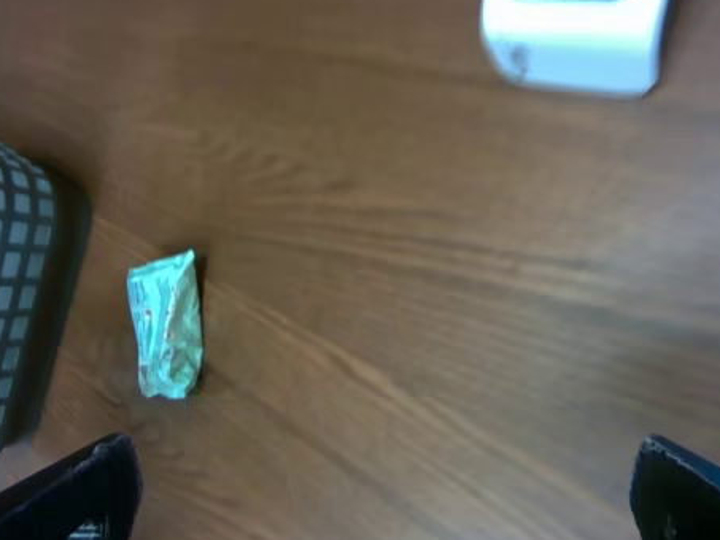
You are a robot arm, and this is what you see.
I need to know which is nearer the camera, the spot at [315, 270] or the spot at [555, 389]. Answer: spot at [555, 389]
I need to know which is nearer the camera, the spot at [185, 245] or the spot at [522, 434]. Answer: spot at [522, 434]
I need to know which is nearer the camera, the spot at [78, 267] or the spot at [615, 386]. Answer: spot at [615, 386]
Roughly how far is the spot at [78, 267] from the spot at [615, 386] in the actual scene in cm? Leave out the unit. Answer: 56.1
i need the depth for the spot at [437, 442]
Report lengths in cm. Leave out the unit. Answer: 33.7
